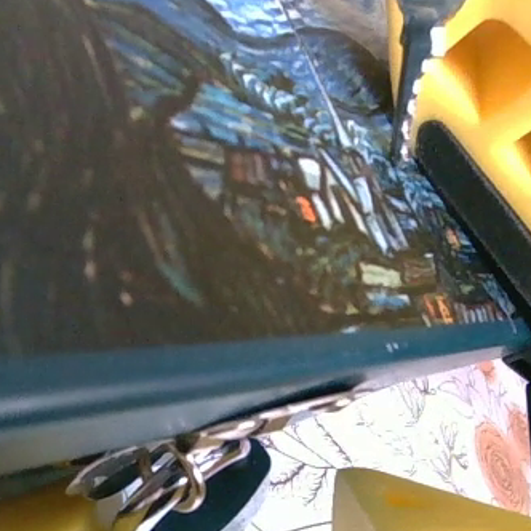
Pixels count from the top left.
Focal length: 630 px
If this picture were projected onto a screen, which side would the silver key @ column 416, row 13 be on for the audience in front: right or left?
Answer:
right
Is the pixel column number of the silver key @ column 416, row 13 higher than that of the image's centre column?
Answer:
yes
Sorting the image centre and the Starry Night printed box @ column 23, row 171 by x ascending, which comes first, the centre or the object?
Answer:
the object
